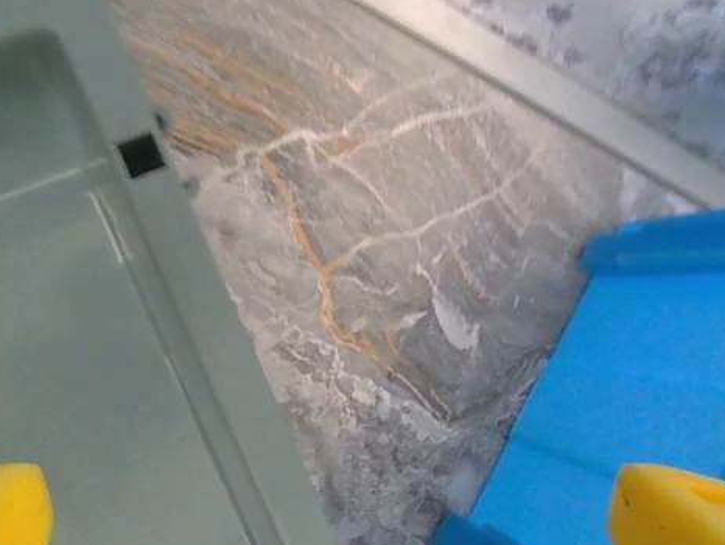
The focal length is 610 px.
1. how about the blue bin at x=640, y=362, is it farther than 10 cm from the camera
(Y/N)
Y
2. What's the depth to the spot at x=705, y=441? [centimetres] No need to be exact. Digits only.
19
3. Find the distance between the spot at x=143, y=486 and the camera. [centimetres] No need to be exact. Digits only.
21
